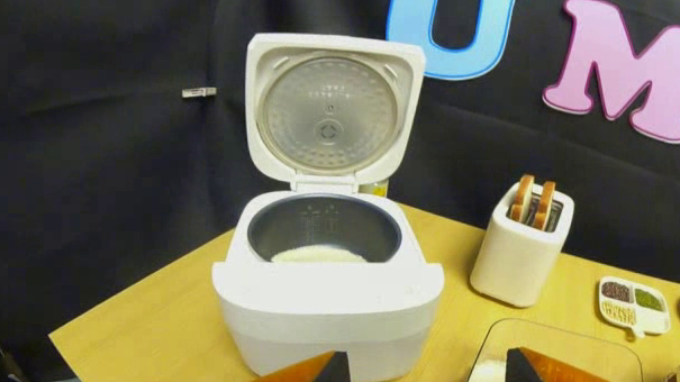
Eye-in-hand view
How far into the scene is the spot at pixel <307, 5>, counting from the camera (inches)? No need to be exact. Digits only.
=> 33
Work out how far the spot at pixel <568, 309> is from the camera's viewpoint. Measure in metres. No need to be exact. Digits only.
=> 0.50
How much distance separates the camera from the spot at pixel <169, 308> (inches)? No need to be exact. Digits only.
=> 20
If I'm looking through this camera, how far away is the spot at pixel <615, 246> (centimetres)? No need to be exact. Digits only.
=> 66
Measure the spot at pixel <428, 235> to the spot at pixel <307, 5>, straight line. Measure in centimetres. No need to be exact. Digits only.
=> 72
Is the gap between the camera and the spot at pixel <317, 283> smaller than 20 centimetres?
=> no
